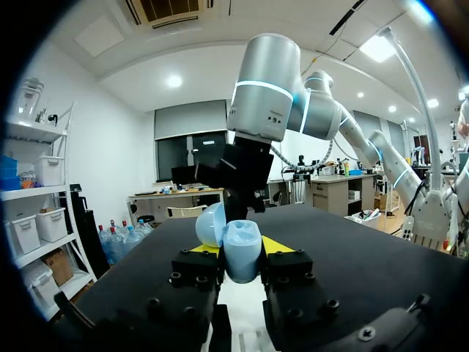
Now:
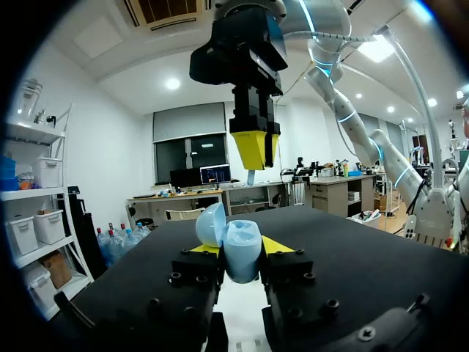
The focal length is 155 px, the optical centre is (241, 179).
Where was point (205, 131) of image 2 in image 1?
[206, 129]
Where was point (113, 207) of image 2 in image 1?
[114, 205]
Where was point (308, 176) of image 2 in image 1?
[308, 174]
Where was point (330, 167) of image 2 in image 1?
[330, 166]
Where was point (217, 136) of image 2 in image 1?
[218, 134]
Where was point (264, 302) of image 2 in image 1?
[265, 299]
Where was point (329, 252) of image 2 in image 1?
[327, 251]
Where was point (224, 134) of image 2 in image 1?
[225, 132]
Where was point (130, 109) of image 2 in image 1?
[132, 107]
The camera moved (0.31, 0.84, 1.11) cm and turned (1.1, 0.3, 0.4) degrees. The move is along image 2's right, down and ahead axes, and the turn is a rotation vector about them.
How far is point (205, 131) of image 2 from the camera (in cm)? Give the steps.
In image 1: (206, 129)
Lens distortion: small
With the camera's turn undone = (206, 129) rotated by (-1.1, -0.3, -0.4) degrees = (205, 132)
Shift in y = 132 - 131 = 1 px, too small to triangulate
Depth by eye ≈ 297.9 cm
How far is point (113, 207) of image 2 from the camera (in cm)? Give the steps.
In image 1: (114, 205)
Lens distortion: too large to triangulate
Depth by eye ≈ 173.2 cm
